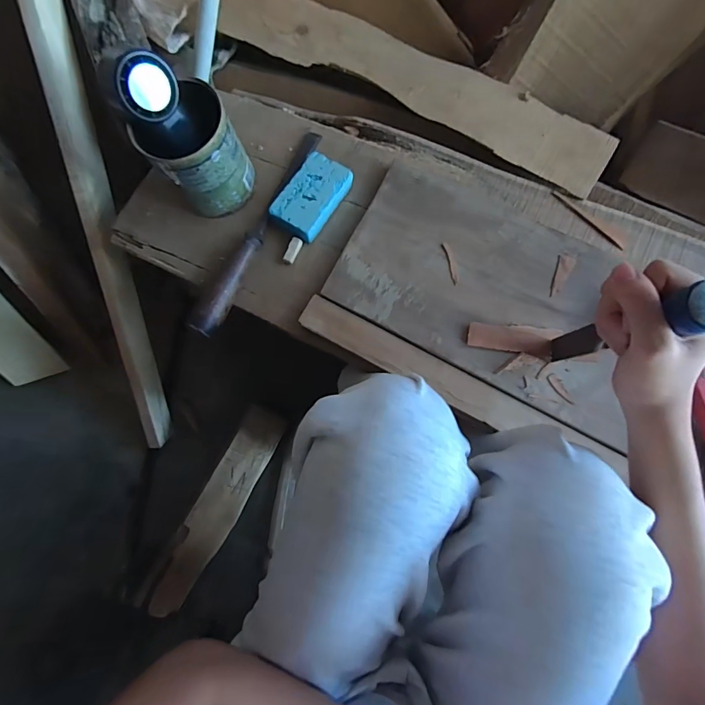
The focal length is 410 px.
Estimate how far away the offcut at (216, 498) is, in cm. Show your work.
Opposite edges: (273, 414), (155, 616)
Real size ~ 40.7 cm
Size in pixels = sqrt((273 - 155)**2 + (616 - 414)**2) = 234 px
Depth = focal length * real size / size in pixels = 410 * 40.7 / 234 = 71.3 cm
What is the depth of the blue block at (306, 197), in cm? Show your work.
Opposite edges: (337, 162), (287, 231)
Real size ~ 10.4 cm
Size in pixels = sqrt((337 - 287)**2 + (231 - 162)**2) = 85 px
Depth = focal length * real size / size in pixels = 410 * 10.4 / 85 = 50.2 cm
